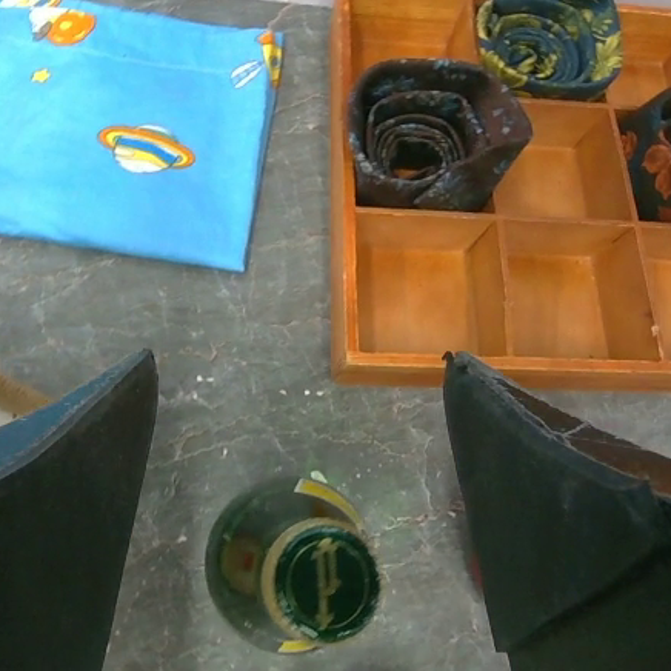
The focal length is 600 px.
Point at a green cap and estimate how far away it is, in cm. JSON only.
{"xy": [322, 585], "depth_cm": 13.4}
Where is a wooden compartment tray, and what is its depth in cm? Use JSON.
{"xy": [574, 294], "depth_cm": 37.5}
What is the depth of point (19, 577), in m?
0.077
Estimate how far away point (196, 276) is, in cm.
35.8
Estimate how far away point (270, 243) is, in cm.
37.0
